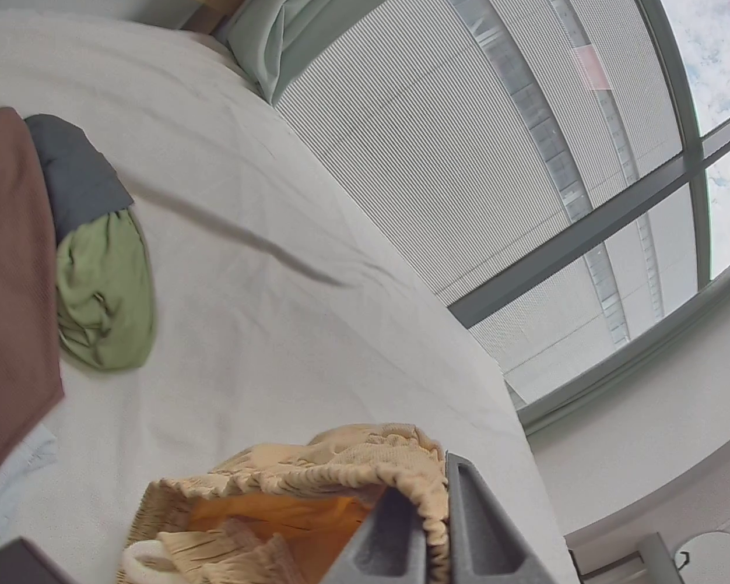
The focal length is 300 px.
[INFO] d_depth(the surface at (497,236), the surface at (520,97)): 14.0 inches.
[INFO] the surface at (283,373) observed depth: 14.9 inches.
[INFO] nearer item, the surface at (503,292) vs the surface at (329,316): The surface at (329,316).
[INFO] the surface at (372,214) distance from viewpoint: 49.9 inches.
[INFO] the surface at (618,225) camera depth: 44.1 inches.
